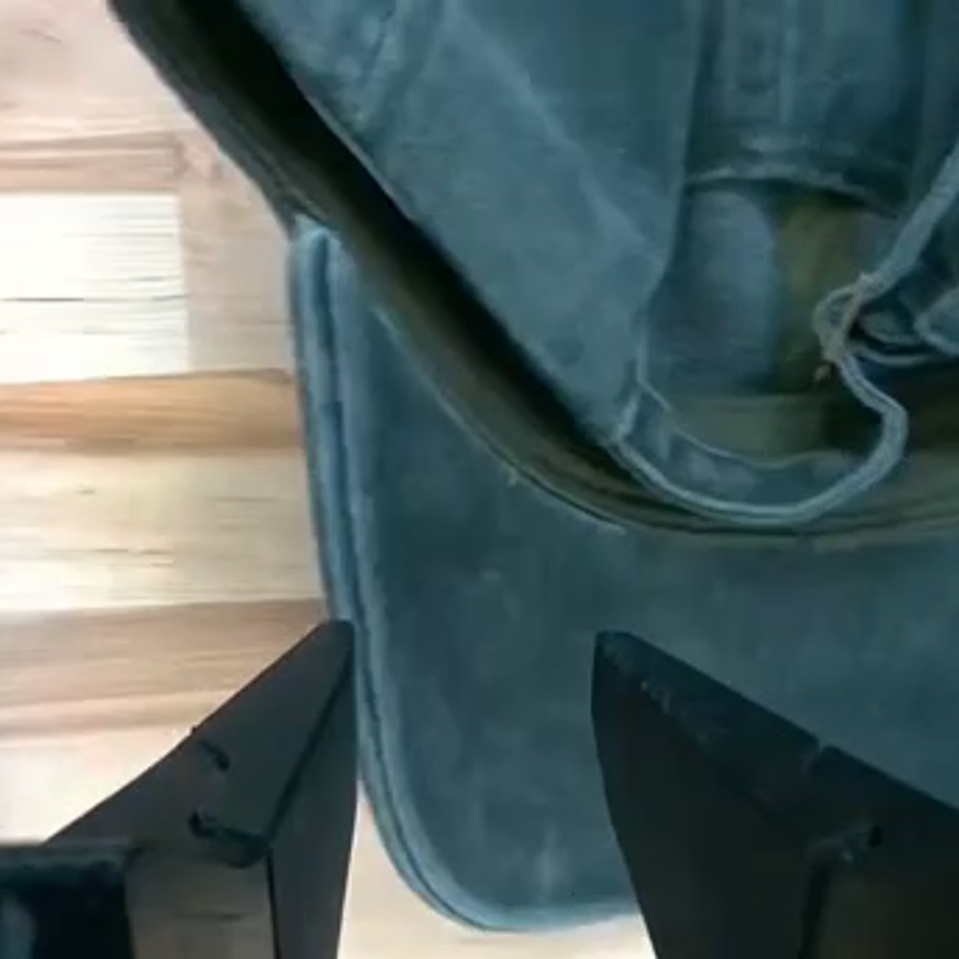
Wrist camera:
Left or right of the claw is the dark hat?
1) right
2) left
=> 1
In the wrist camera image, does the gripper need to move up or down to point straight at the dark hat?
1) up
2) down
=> 1
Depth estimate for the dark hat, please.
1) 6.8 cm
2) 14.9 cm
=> 2
